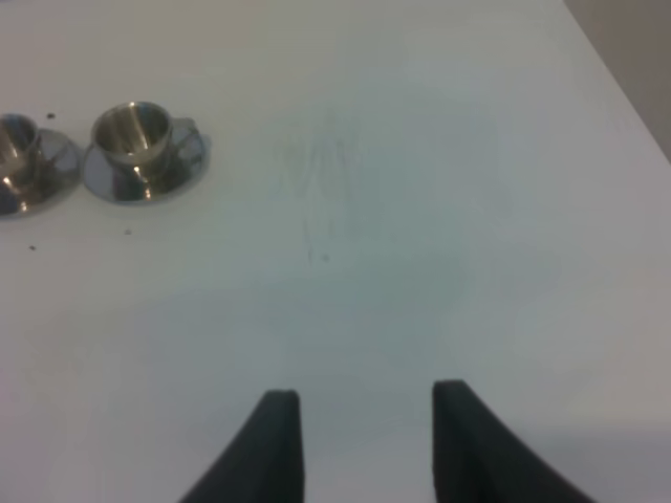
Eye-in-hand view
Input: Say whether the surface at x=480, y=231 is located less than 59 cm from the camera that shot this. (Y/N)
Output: Y
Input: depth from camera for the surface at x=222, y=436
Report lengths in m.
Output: about 0.357 m
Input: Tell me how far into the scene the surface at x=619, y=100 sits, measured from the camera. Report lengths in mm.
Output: about 523 mm
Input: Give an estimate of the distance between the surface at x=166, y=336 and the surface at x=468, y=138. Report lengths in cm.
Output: about 27.4 cm
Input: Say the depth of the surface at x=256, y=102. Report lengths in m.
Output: about 0.541 m
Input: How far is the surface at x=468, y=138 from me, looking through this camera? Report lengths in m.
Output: about 0.499 m
